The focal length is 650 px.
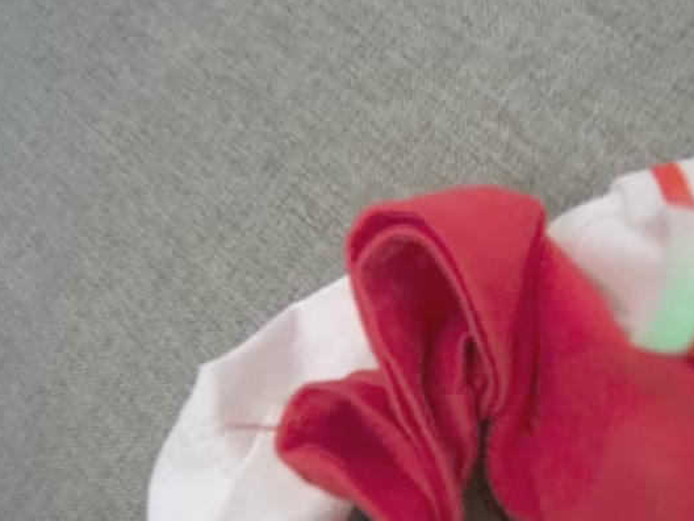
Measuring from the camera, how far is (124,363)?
0.131 m

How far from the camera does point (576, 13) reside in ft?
0.364

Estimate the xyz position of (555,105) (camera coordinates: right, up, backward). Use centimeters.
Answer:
(3.5, 2.6, -10.8)

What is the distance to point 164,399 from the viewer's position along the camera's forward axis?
0.412ft

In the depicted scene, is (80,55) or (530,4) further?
(80,55)

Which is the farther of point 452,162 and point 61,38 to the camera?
point 61,38

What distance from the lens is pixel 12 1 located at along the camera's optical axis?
0.531 ft

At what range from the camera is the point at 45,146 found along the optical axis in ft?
0.489

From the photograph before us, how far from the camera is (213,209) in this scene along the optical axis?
128 mm

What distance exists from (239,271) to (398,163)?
35 millimetres

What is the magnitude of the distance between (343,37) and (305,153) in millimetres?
23

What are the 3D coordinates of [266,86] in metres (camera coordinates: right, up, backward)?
(-0.015, 0.033, -0.130)

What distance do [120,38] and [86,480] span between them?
0.297ft

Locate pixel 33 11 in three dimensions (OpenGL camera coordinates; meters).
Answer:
(-0.069, 0.055, -0.159)

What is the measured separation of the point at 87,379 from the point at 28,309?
2.2 centimetres

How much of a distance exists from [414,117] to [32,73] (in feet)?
0.295

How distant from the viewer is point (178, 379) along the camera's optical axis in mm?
125

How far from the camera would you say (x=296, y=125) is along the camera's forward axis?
12.5 centimetres

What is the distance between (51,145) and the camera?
148mm

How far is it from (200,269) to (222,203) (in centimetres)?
1.3
